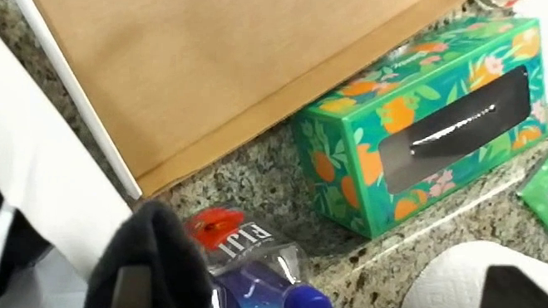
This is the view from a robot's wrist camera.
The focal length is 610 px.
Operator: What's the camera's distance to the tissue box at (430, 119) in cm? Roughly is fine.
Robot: 53 centimeters
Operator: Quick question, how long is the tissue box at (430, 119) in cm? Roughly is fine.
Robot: 24 centimeters
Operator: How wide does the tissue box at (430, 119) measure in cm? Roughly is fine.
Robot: 14 centimeters
